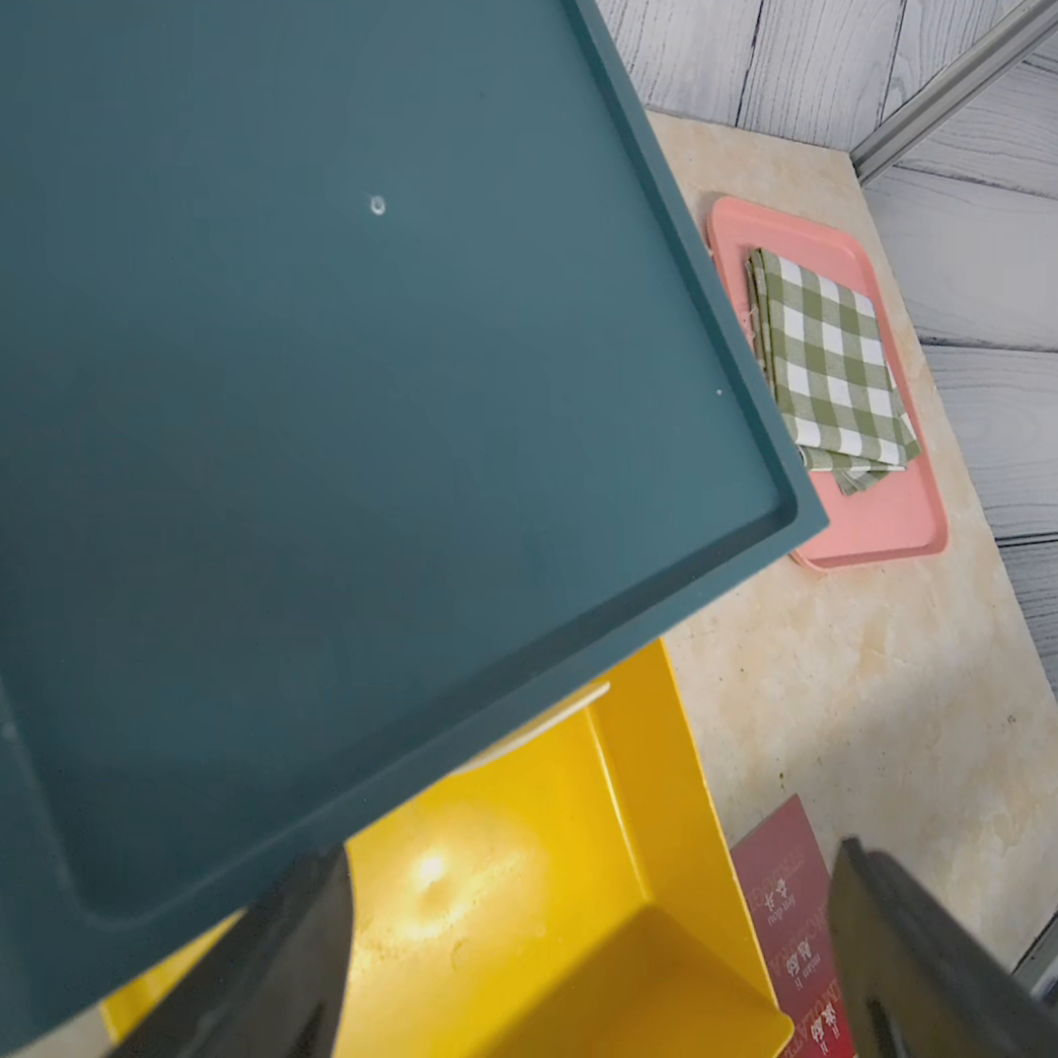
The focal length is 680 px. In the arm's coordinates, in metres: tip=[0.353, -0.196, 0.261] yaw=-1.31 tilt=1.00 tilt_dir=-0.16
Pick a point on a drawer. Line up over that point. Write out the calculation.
Drawer: pixel (524, 894)
Where the gripper would land: (481, 850)
Offset right in the picture ≈ 0.103 m
Offset up in the picture ≈ -0.030 m
Picture right, in the arm's axes = (cos(yaw), sin(yaw)) = (cos(-1.31), sin(-1.31)) = (0.258, -0.966)
Picture up, in the arm's axes = (-sin(yaw), cos(yaw)) = (0.966, 0.258)
Move = offset right · picture right + offset up · picture up = 0.103 · (0.258, -0.966) + (-0.030) · (0.966, 0.258) = (-0.002, -0.107) m
Goal = tip + move = (0.353, -0.196) + (-0.002, -0.107) = (0.351, -0.303) m
Distance to move = √((-0.002)² + (-0.107)²) = 0.107 m
Lined up before the move (within 0.02 m)? 0.107 ≥ 0.02, so no
